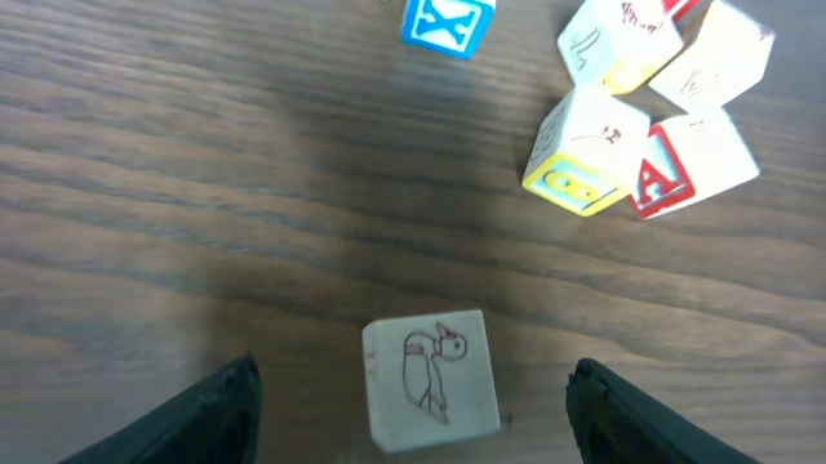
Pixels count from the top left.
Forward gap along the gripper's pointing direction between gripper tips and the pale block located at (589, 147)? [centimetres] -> The pale block located at (589, 147) is 6.7 cm ahead.
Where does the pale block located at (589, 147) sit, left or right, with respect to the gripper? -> For the pale block located at (589, 147), it's right.
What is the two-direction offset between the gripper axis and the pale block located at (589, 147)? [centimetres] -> In gripper coordinates, pointing the fingers straight at the pale block located at (589, 147) calls for a shift of 5.8 cm right and 3.6 cm up.
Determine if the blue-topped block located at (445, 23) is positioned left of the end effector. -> no
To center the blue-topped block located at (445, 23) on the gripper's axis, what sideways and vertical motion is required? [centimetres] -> To line the gripper up with the blue-topped block located at (445, 23) in its own frame, it should move 1.2 cm right and 7.4 cm up.
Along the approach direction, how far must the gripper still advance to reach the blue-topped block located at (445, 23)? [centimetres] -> 10.9 cm or so.
